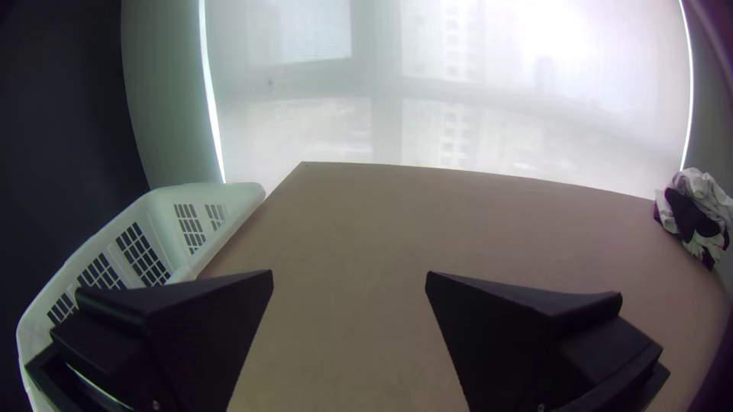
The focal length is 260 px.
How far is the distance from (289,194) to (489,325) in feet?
1.448

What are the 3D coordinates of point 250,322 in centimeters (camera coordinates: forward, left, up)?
(8.5, 3.6, -4.1)

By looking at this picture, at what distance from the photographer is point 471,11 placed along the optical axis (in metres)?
0.452

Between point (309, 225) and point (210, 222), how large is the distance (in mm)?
287

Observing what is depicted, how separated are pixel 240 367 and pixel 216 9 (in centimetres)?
91.2

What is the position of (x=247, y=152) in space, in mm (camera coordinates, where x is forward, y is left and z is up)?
(798, 326, 188)

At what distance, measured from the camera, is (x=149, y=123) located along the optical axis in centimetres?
85.1

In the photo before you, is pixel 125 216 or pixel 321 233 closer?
pixel 321 233

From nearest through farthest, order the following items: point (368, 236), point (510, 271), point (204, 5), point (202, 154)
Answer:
point (510, 271), point (368, 236), point (204, 5), point (202, 154)

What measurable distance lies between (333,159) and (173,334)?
0.717 m

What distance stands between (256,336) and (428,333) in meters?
0.162

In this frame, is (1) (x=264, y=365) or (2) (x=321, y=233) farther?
(2) (x=321, y=233)

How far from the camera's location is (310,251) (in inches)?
13.03

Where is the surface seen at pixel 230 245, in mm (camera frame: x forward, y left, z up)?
(344, 166, -49)

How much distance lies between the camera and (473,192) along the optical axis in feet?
1.472

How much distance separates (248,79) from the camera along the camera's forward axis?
26.22 inches

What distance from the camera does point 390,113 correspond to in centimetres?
63.9

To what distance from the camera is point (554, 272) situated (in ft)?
0.842

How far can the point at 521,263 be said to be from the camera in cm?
28.2

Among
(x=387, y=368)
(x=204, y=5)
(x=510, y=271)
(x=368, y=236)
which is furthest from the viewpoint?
(x=204, y=5)

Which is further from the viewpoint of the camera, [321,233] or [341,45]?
[341,45]

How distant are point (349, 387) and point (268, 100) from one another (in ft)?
2.384

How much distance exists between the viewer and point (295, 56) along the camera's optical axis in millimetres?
605
